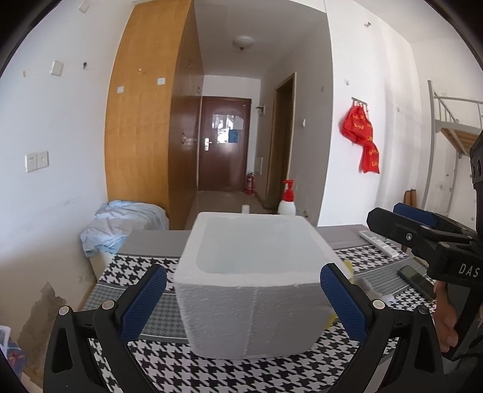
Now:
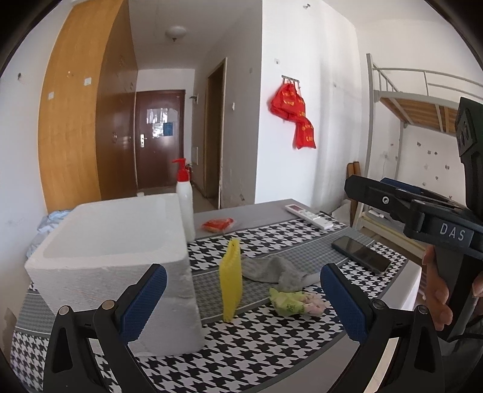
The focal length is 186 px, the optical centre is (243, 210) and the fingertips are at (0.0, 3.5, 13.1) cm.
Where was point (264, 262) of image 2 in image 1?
[351, 281]
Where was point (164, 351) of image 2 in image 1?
[274, 353]
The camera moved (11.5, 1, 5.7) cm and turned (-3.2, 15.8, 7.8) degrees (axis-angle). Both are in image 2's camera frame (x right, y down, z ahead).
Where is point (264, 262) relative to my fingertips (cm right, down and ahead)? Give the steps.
Match in image 1: (351, 281)
Lens distortion: too large to triangulate
Depth by eye ≈ 36.3 cm
Right of the camera ≈ 4.3 cm
Down from the camera ≈ 10.4 cm
From the fingertips = (right, down, depth) − fingertips = (4.3, 10.4, 36.3) − (0.0, 3.5, 13.1) = (4.3, 6.9, 23.2) cm
Between the fingers? no
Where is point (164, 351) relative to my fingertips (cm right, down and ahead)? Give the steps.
Match in image 1: (274, 353)
Lens distortion: too large to triangulate
Depth by eye ≈ 16.5 cm
Right of the camera ≈ -9.6 cm
Down from the camera ≈ 17.3 cm
From the fingertips = (right, down, depth) − fingertips = (-9.6, 17.3, 16.5) − (0.0, 3.5, 13.1) = (-9.6, 13.8, 3.4) cm
Between the fingers? no
